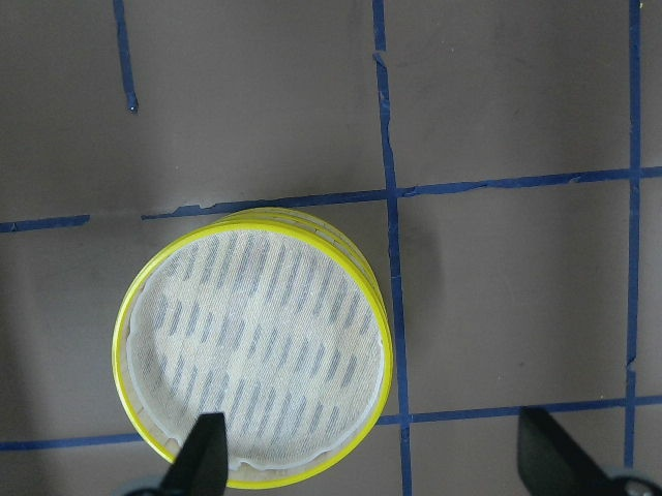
The distance from the camera to point [388, 425] is 20.0 inches.
Relative to the camera, point [176, 134] sits at a depth of 18.2 inches.
A string stretched from point [647, 368] to point [368, 162] would measure 14.1 inches.
By my estimate, point [331, 409] is 16.1 inches from the camera.
